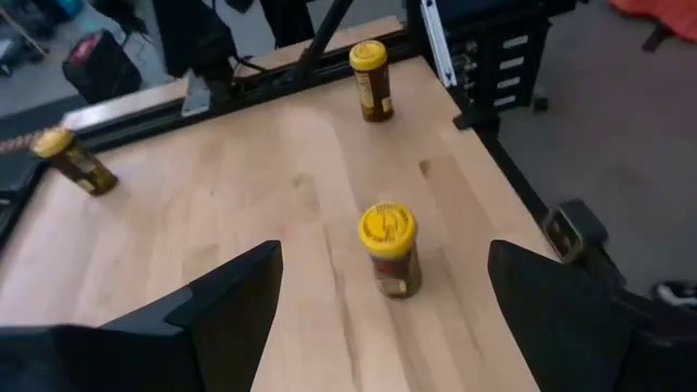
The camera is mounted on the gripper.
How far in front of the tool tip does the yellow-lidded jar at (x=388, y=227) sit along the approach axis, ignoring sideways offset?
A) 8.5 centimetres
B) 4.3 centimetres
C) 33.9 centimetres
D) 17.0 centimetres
D)
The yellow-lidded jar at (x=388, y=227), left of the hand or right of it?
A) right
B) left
A)
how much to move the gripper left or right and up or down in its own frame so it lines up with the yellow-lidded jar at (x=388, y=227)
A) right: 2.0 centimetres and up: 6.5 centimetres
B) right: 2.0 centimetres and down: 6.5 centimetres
B)
